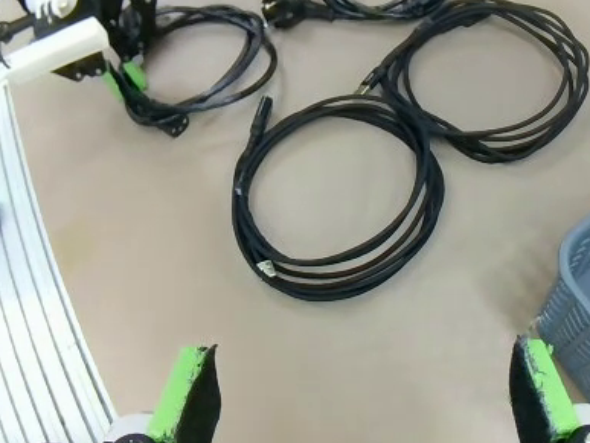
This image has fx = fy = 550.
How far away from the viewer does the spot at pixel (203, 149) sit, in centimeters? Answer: 47.9 centimeters.
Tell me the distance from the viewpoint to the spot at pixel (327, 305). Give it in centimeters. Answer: 40.1 centimeters.
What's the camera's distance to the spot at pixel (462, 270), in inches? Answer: 15.3 inches.
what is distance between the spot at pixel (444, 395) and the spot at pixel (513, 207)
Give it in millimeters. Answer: 152 millimeters.
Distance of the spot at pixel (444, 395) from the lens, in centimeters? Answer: 35.8 centimeters.
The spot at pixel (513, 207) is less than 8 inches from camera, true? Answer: No.
